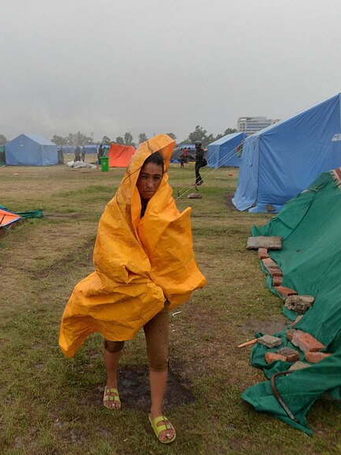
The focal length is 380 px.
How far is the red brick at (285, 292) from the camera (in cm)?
419.9
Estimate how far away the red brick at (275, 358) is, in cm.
287.9
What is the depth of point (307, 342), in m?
2.967
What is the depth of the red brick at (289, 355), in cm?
286.3
